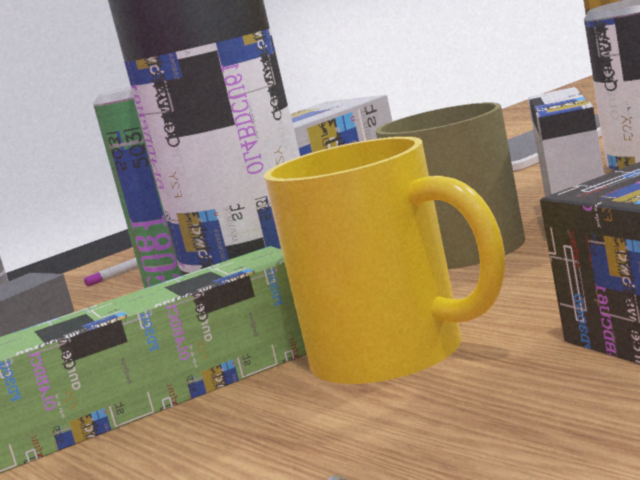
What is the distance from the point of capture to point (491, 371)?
1.356 feet

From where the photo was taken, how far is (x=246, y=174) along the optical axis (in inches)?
19.47

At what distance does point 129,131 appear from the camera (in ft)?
1.81

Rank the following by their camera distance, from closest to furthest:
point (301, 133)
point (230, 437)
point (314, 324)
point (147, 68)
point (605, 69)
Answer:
point (230, 437), point (314, 324), point (147, 68), point (605, 69), point (301, 133)

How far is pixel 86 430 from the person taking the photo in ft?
1.44

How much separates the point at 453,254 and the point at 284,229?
156 mm

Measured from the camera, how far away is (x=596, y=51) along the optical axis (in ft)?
2.16

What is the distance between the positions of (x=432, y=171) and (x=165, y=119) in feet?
0.49

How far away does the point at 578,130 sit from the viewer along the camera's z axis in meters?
0.54

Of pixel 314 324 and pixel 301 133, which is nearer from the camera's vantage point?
pixel 314 324

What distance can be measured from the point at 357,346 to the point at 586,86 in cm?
74.5

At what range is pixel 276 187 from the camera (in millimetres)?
425

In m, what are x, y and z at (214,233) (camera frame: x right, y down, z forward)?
(-0.052, -0.003, 0.501)

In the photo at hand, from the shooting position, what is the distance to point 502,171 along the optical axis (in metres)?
0.56

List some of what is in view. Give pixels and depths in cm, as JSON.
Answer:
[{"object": "mug", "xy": [377, 258], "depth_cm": 41.6}]

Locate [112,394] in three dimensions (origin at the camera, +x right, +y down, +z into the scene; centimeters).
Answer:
(-9.1, 6.7, 44.1)

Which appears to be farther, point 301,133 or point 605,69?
point 301,133

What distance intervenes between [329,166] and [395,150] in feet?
0.11
